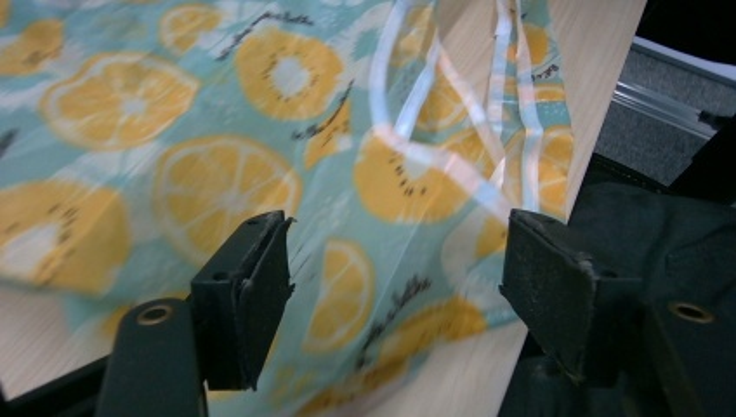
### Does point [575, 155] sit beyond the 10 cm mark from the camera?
yes

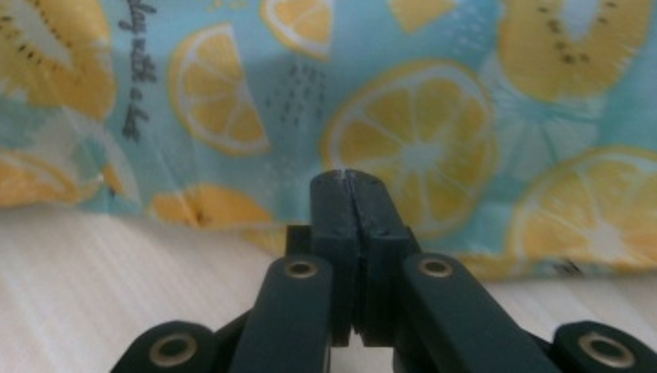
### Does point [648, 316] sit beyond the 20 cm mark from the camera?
no

